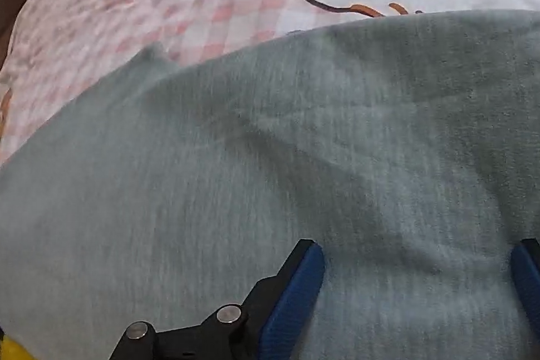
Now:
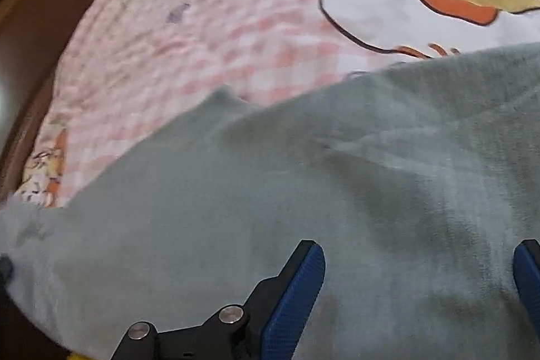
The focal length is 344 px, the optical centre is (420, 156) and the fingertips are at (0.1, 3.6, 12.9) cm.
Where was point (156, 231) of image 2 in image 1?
[70, 207]
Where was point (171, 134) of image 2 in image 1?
[95, 96]
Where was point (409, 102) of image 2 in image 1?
[355, 71]
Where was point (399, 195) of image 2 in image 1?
[336, 193]
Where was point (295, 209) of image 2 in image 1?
[209, 195]
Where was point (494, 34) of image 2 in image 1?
[469, 0]
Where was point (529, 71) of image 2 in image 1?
[516, 51]
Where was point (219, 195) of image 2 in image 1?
[130, 169]
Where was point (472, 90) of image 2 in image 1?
[436, 64]
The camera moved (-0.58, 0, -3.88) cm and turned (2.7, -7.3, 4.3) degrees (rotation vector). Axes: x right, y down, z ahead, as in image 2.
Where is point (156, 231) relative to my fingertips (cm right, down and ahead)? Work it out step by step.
Same point in image 1: (70, 207)
Lens distortion: too large to triangulate
Depth by eye: about 18.3 cm
Right of the camera: about -18.5 cm
Down from the camera: about 5.2 cm
Offset = (right, down, depth) - fingertips = (-18.5, 5.2, 18.3) - (0.1, 3.6, 12.9) = (-18.6, 1.6, 5.4) cm
Would the fingertips close on that exact spot? no
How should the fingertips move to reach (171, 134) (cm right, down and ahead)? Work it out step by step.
Same point in image 1: (95, 96)
Lens distortion: too large to triangulate
Depth by eye: about 22.1 cm
Right of the camera: about -19.9 cm
Down from the camera: about -1.7 cm
Offset = (right, down, depth) - fingertips = (-19.9, -1.7, 22.1) - (0.1, 3.6, 12.9) = (-20.0, -5.3, 9.2) cm
Would the fingertips close on that exact spot? no
